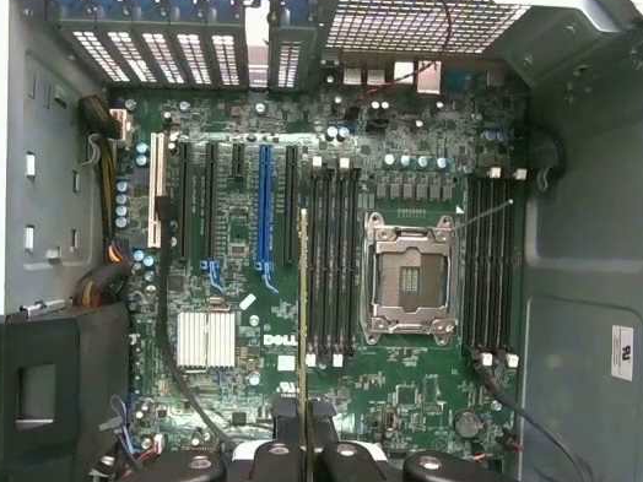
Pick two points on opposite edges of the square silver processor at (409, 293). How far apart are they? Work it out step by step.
Physical size ≈ 8.3 cm
Edge pixels: (408, 332), (411, 227)
Size in the image = √((411 − 408)² + (332 − 227)²) = 105 px
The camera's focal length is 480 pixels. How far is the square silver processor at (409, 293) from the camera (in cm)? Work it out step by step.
Depth = focal length × physical size ÷ size in the image = 480 × 8.3 ÷ 105 = 37.9 cm
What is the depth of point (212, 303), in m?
0.380
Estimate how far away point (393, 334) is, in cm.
38.4
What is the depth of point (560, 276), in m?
0.343
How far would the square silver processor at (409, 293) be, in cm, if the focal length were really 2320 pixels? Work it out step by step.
Depth = focal length × physical size ÷ size in the image = 2320 × 8.3 ÷ 105 = 183.4 cm
